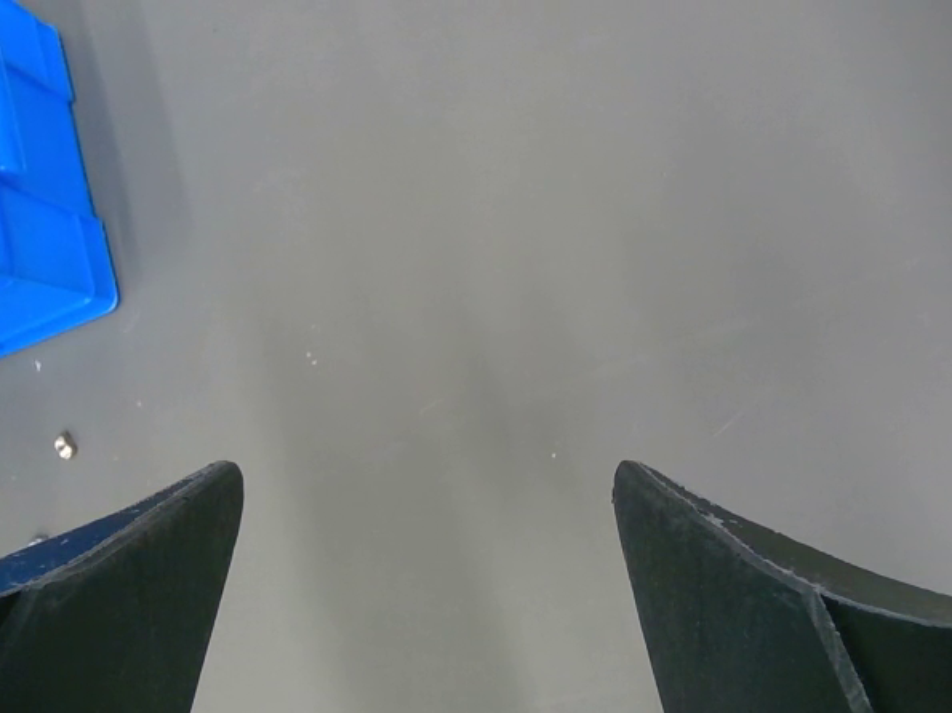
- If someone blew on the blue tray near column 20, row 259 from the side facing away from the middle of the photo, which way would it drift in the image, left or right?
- right
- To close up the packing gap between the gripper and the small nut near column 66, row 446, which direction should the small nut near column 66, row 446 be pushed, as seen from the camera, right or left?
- right
